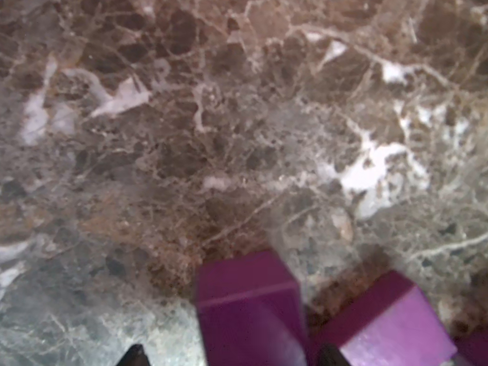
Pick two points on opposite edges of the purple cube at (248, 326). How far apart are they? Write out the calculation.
Real size ≈ 2.8 cm
Opposite edges: (202, 336), (304, 315)
Apparent size = √((304 − 202)² + (336 − 315)²) = 104 px
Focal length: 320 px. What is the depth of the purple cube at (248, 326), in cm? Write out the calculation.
Depth = focal length × real size ÷ apparent size = 320 × 2.8 ÷ 104 = 8.6 cm
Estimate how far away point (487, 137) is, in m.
0.120
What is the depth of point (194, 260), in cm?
11.4
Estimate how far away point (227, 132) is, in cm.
11.2
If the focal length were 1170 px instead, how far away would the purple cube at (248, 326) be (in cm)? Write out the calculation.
Depth = focal length × real size ÷ apparent size = 1170 × 2.8 ÷ 104 = 31.5 cm
